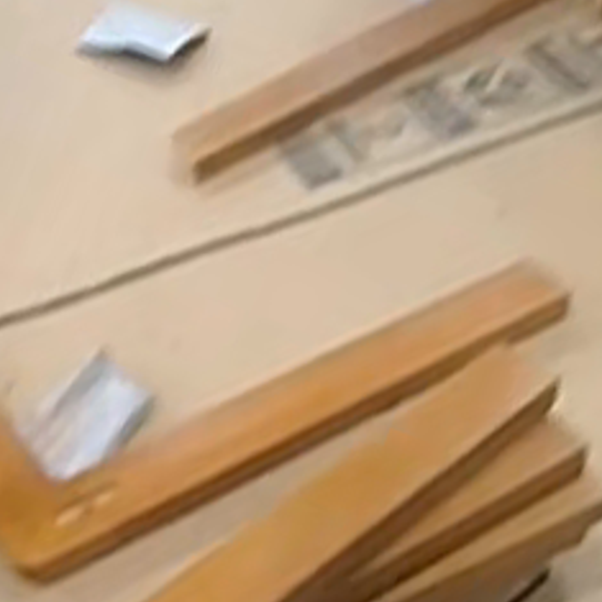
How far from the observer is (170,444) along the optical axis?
3.368 ft

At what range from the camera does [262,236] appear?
3.964 feet

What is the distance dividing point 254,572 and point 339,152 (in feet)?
1.72

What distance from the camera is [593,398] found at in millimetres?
1053

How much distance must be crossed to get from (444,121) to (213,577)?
0.58 m

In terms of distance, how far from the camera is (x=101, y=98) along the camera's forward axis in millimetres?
1337

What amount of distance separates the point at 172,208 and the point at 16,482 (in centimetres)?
31.2

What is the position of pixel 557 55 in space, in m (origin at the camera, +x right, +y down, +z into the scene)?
(0.232, -0.223, 1.330)

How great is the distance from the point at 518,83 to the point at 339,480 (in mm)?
568

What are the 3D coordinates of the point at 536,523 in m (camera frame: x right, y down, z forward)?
(0.142, 0.135, 0.892)

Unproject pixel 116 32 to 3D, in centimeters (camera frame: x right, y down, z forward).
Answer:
(-17.2, -25.1, 136.7)

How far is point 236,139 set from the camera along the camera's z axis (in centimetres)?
125.0

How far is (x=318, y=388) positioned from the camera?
3.388ft

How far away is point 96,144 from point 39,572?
0.46 m

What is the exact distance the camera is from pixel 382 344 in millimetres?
1057

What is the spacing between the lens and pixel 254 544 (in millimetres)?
834

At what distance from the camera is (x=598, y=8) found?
1353 mm
